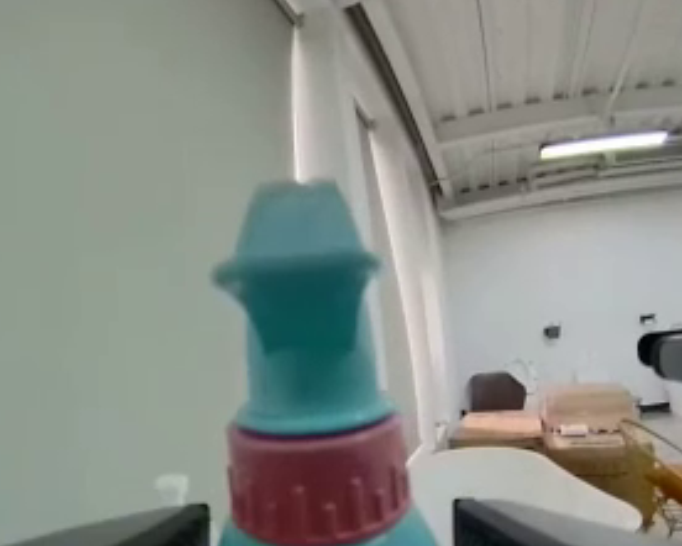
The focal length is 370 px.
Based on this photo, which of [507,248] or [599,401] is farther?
[507,248]

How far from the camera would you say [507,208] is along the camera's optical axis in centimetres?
415.9

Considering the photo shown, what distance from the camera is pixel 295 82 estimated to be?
1537 mm

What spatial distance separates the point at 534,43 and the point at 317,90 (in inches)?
72.04

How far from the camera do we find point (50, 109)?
489 millimetres

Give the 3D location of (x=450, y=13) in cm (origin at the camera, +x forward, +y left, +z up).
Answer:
(207.6, -67.4, 160.6)

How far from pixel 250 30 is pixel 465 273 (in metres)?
3.589

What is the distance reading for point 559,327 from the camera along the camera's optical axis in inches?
147.87

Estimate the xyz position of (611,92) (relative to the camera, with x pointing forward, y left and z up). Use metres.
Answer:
(2.536, -2.130, 1.489)

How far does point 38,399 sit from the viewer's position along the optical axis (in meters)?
0.386

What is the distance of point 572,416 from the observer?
1886 mm

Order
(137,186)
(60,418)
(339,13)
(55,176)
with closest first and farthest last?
(60,418), (55,176), (137,186), (339,13)

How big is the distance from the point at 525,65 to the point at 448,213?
1.961 m

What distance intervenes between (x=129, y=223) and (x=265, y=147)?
25.49 inches

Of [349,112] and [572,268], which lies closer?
[349,112]

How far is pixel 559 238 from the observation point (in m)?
3.908

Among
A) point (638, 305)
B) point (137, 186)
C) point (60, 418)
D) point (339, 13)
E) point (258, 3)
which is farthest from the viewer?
point (638, 305)

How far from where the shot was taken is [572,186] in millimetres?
3672

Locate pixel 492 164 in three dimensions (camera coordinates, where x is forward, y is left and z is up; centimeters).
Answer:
(389.8, -163.2, 119.8)

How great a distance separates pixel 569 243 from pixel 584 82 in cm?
181.0

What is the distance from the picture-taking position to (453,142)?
3.175 metres

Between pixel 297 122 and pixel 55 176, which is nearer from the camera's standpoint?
pixel 55 176

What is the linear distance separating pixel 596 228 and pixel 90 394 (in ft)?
15.306
